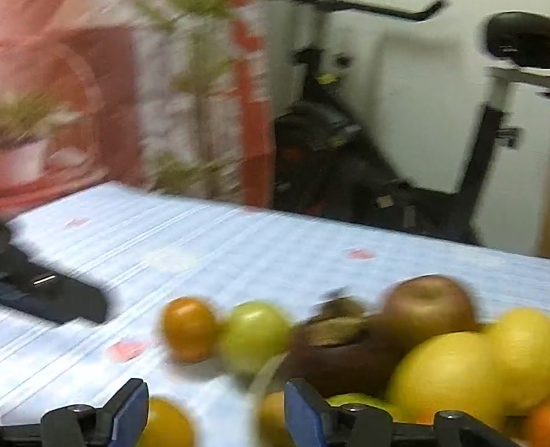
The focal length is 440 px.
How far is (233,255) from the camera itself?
1.431ft

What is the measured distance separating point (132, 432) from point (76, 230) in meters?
0.457

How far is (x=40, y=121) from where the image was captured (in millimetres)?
899

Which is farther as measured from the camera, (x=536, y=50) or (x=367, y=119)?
(x=367, y=119)

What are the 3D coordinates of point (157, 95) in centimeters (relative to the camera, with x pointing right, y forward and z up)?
(-28.4, 106.9, 32.7)

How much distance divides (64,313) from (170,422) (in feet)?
0.218

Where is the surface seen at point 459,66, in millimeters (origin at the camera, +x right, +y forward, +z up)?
(546, 1179, 469)

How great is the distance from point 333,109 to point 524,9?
2.097ft

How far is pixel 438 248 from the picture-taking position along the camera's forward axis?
1.518 feet

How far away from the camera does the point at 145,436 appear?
0.167m

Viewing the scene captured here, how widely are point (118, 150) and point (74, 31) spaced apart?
0.318m

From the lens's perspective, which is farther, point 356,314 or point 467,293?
point 467,293

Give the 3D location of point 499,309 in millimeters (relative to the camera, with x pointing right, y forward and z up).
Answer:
(193, 341, -66)

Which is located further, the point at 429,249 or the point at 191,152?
the point at 191,152

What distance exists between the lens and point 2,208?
2.911 ft

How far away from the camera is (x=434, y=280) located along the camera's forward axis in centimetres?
24.9

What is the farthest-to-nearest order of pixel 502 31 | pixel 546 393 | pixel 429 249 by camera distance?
1. pixel 502 31
2. pixel 429 249
3. pixel 546 393

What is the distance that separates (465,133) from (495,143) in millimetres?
345

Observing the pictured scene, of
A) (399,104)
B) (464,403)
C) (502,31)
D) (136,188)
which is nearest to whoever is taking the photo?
(464,403)

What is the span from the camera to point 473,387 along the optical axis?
0.564ft

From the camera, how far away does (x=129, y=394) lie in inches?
4.26

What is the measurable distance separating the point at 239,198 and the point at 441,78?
71.5 cm

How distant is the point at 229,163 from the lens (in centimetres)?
124.3
